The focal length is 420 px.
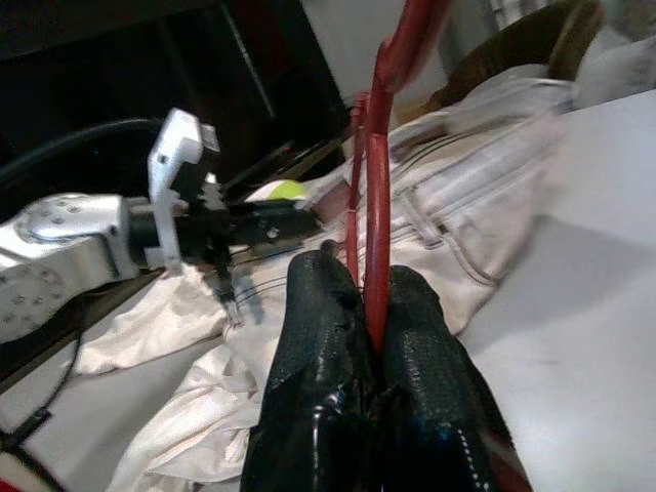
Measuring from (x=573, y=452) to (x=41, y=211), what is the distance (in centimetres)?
34.1

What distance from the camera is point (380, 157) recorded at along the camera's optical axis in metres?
0.074

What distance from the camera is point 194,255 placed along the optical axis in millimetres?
292

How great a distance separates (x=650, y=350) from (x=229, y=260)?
26.3 cm

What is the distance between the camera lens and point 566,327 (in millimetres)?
260

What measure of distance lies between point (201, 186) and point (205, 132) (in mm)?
33

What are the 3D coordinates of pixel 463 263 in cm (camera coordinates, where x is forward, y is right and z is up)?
(29.6, 9.7, -1.4)

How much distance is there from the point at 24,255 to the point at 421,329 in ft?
0.915

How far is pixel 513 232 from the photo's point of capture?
0.305 m

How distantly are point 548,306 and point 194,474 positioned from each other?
265mm

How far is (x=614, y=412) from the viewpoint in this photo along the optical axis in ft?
0.666

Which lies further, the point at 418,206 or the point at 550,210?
the point at 550,210

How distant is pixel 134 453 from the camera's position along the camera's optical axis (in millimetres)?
313

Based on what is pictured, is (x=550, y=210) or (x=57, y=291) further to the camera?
(x=550, y=210)

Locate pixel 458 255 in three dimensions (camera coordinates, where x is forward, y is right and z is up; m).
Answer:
(0.294, 0.093, -0.009)

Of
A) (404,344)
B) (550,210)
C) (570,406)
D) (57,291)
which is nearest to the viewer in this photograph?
(404,344)

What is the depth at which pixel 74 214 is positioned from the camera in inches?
10.85

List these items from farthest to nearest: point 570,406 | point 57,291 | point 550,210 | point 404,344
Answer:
1. point 550,210
2. point 57,291
3. point 570,406
4. point 404,344

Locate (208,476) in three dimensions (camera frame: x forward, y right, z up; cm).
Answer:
(27.6, -8.0, -15.5)

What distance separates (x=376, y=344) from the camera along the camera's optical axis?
68mm

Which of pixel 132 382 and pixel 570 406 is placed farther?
pixel 132 382

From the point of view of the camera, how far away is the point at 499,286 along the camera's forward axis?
322 millimetres

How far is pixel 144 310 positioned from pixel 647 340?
55.2cm
